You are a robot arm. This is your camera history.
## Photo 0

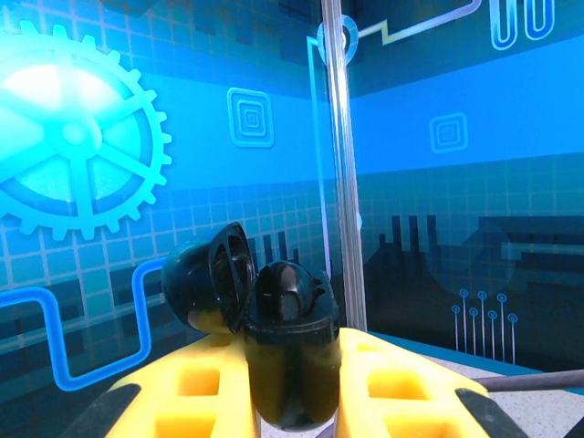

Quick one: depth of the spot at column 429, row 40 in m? 0.740
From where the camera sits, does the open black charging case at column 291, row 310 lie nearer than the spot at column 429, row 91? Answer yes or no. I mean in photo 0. Yes.
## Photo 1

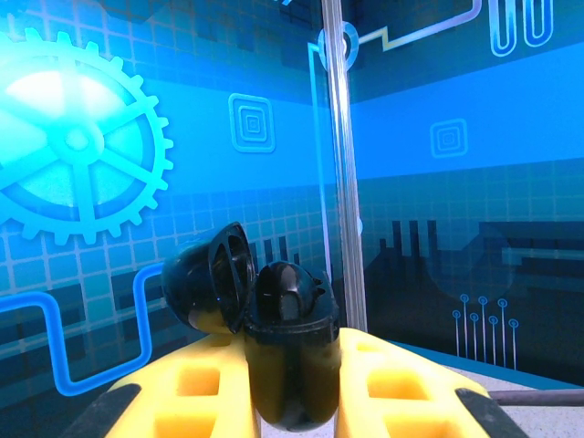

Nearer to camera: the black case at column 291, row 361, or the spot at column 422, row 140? black case at column 291, row 361
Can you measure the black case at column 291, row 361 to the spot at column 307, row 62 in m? 0.881
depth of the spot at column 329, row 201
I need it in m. 0.898
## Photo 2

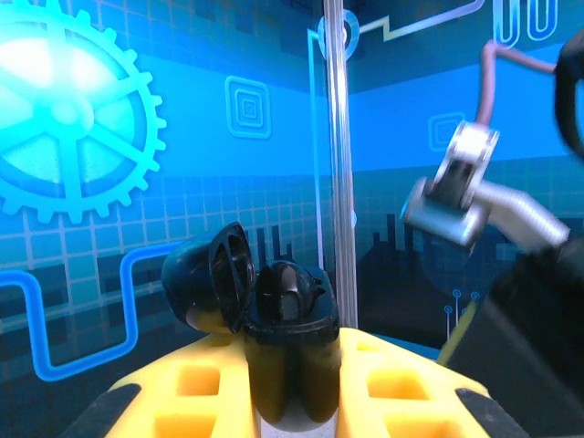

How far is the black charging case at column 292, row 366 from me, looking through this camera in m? 0.066
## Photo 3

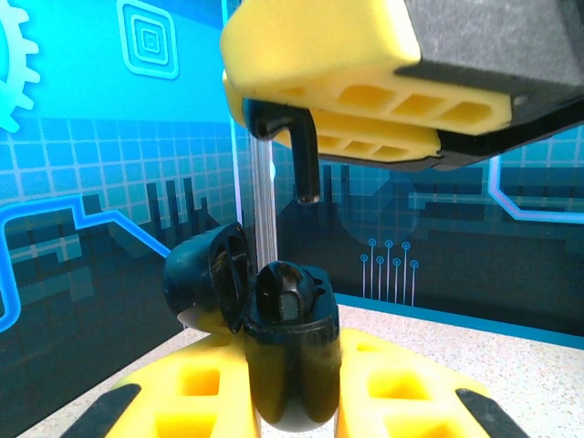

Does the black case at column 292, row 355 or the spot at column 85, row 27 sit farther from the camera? spot at column 85, row 27
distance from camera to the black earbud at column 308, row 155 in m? 0.085
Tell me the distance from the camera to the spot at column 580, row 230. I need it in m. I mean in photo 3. 0.599
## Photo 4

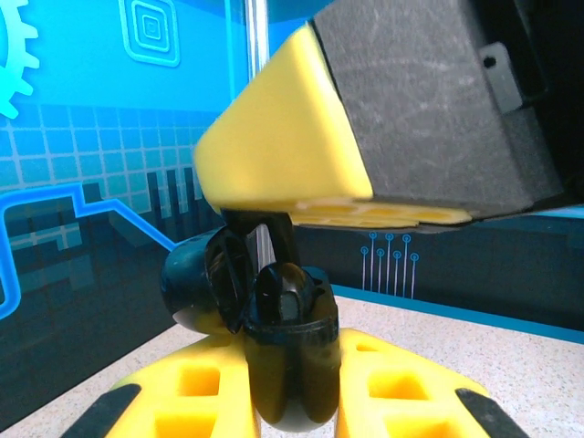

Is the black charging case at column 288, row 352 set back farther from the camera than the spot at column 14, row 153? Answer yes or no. No.
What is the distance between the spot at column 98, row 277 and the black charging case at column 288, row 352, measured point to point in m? 0.567
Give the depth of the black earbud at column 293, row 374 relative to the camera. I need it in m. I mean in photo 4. 0.067
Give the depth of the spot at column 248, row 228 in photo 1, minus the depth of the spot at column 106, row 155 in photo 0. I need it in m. 0.191
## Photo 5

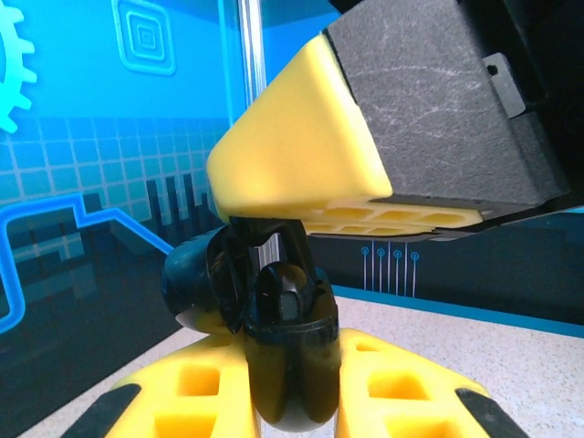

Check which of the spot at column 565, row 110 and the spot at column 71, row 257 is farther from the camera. spot at column 71, row 257
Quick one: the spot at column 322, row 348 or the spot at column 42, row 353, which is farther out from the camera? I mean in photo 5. spot at column 42, row 353
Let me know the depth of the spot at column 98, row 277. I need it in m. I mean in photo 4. 0.544
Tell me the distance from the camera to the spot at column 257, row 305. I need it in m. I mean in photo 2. 0.074
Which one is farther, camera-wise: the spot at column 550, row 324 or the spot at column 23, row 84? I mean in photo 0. spot at column 550, row 324
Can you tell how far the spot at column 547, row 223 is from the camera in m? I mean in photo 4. 0.622
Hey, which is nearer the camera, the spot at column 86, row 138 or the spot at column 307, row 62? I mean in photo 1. spot at column 86, row 138
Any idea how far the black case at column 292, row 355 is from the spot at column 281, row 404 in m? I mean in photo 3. 0.011
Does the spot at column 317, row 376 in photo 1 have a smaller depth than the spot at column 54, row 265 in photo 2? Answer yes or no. Yes.
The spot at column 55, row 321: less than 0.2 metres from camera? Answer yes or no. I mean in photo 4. No.
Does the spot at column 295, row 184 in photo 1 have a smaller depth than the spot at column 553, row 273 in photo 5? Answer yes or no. No.
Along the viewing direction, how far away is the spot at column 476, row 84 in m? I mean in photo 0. 0.693
